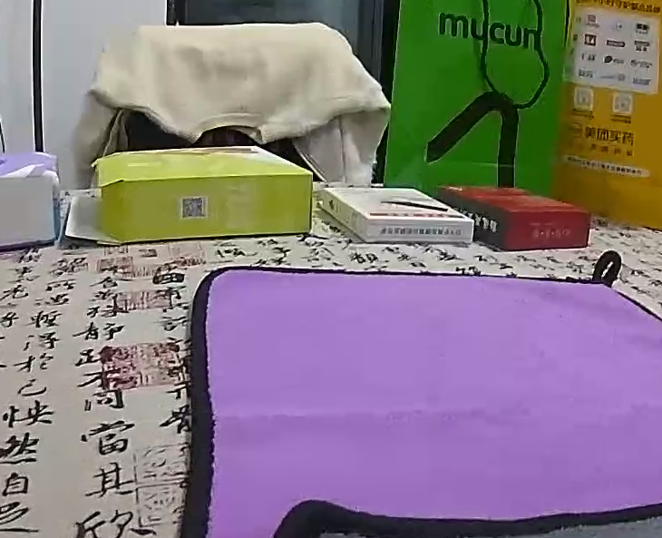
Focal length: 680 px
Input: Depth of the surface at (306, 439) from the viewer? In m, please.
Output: 0.244 m
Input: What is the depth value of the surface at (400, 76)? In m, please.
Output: 0.741 m
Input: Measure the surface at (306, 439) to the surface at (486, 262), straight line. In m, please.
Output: 0.312 m
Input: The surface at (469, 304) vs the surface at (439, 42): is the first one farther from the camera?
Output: nope
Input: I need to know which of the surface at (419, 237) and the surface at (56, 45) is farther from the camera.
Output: the surface at (56, 45)
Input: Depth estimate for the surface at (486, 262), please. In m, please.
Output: 0.520 m
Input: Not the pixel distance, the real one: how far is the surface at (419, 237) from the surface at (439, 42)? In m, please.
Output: 0.245 m
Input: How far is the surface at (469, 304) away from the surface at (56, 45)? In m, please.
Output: 1.692 m
